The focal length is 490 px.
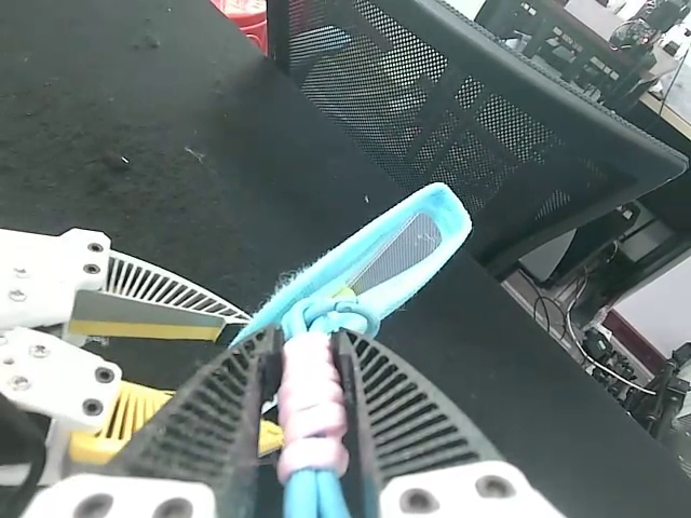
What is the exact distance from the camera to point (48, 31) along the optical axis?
499 mm

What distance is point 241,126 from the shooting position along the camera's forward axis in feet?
1.695

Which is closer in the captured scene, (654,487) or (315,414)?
(315,414)

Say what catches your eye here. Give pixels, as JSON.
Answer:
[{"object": "black mesh chair", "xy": [486, 120]}, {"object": "pouch", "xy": [400, 254]}]

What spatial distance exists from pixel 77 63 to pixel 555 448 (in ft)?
1.871

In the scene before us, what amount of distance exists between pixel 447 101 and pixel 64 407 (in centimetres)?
46.3

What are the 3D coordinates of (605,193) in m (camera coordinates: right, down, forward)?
(0.255, -0.057, 0.473)

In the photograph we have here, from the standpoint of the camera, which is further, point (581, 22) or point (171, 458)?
point (581, 22)

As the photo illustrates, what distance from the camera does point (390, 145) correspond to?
1.941 ft

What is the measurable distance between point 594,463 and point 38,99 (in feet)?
1.912

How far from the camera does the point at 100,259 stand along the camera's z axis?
0.576 feet

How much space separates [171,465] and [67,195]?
37.1 cm

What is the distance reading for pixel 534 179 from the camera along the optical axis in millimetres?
502

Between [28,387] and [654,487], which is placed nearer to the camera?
[28,387]

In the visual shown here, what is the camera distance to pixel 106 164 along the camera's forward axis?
422 mm

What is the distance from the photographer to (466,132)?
1.686 ft

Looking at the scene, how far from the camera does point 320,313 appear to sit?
0.147m

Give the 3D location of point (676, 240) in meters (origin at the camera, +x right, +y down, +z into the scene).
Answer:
(0.789, -0.031, 1.151)
